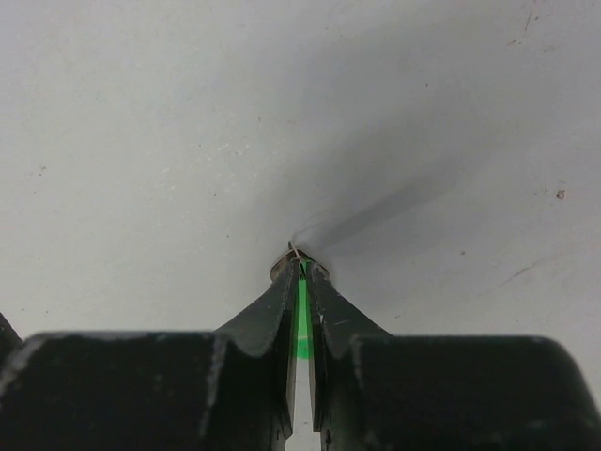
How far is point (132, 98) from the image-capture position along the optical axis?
0.144 metres

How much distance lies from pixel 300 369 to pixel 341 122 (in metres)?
0.115

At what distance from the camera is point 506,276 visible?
16.4 centimetres

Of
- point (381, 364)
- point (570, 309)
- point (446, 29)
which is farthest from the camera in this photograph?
point (570, 309)

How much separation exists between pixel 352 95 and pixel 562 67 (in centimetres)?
8.3

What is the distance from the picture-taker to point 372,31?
0.454ft

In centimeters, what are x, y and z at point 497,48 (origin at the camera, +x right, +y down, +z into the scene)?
(7.4, -6.9, 14.0)

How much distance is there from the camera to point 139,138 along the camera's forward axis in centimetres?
14.8

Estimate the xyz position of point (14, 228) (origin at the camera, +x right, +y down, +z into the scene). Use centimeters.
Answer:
(-12.6, 0.0, 15.8)

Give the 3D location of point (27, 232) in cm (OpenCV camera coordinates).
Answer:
(-12.1, 0.2, 15.8)

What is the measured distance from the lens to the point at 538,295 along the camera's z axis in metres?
0.166

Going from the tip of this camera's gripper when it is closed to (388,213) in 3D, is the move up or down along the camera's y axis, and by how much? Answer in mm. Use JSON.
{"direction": "up", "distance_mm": 23}

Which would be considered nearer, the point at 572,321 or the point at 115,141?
the point at 115,141

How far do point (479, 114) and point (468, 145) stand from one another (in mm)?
13

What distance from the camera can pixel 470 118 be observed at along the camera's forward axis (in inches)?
5.77

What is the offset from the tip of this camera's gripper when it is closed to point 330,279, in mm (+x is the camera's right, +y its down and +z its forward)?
(12, 6, 14)

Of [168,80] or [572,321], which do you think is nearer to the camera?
[168,80]

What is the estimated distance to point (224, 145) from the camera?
148 mm

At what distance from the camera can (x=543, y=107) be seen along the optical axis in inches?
5.74

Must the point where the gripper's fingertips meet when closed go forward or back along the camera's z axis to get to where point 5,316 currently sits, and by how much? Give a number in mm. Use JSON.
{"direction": "forward", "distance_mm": 19}

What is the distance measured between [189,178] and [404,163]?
8.9 centimetres

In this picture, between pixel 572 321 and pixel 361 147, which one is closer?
pixel 361 147

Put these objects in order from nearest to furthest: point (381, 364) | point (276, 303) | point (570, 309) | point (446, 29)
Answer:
point (381, 364), point (276, 303), point (446, 29), point (570, 309)

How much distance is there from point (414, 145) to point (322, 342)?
101 mm

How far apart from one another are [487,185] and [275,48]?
0.103 m

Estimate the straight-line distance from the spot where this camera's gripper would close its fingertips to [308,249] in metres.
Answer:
0.013

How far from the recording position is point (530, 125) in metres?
0.147
